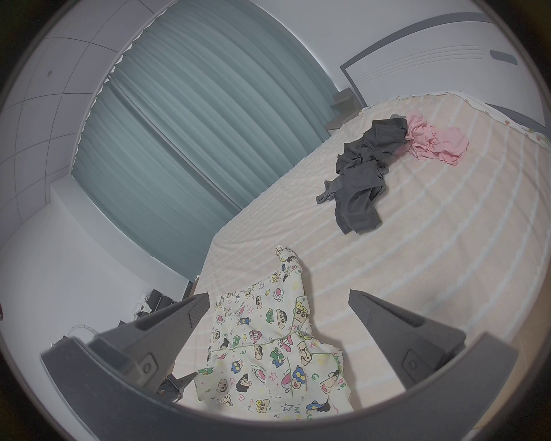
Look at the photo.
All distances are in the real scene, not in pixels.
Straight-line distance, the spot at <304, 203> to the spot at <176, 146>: 1474 millimeters.
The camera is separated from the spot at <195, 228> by 1791 millimeters.
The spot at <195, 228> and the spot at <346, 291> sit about 1907 millimeters from each other.
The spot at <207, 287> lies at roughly 824 millimeters from the camera.
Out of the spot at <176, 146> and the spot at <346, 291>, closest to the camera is the spot at <346, 291>.
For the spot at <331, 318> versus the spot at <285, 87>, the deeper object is the spot at <285, 87>.
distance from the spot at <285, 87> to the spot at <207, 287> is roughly 1841 millimeters
